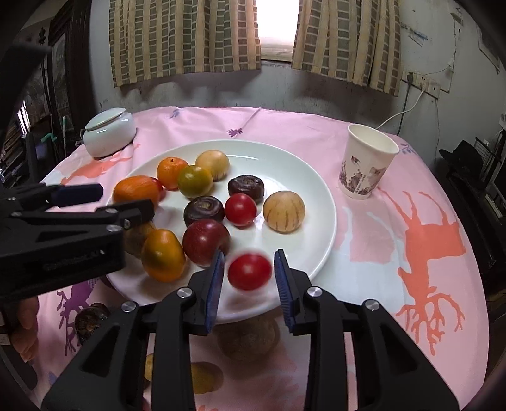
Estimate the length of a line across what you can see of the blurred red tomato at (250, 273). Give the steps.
True size: about 2.6 cm
Opposite edges: (250, 252), (250, 291)
Size in pixels = 291 - 252 = 39 px
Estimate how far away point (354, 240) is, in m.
0.185
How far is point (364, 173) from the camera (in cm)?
20.1
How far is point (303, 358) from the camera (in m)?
0.109
